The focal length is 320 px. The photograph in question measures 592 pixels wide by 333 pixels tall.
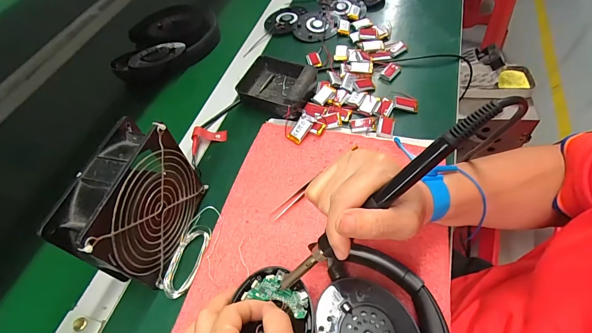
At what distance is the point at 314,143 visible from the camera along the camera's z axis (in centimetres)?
39.8

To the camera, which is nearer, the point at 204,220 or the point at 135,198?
the point at 135,198

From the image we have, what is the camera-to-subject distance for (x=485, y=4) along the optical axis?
59.11 inches

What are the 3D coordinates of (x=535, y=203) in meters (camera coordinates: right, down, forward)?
(0.230, 0.035, 0.310)

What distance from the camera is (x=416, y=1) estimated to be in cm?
58.9

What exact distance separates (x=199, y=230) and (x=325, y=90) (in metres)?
0.243

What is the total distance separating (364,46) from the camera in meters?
0.496

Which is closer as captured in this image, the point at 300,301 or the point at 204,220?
the point at 300,301

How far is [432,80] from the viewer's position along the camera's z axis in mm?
468

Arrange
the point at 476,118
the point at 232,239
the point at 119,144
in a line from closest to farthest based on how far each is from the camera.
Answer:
1. the point at 476,118
2. the point at 119,144
3. the point at 232,239

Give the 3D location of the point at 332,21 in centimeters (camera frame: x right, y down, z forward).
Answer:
(6.3, -25.0, 55.7)

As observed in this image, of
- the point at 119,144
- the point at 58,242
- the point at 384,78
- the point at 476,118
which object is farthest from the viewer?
the point at 384,78

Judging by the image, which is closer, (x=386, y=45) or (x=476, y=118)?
(x=476, y=118)

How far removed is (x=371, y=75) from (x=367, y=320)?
33.1 centimetres

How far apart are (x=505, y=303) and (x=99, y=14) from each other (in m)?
0.851

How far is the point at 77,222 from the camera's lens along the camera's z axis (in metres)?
0.250

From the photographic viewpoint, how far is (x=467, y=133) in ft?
0.639

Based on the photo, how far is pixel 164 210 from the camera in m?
0.307

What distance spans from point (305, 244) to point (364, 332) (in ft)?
0.329

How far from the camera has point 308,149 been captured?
393mm

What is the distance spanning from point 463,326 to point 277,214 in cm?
23.7

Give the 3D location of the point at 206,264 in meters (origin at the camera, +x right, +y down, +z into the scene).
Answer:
(-0.089, 0.097, 0.320)

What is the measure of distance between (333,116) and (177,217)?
0.224 m
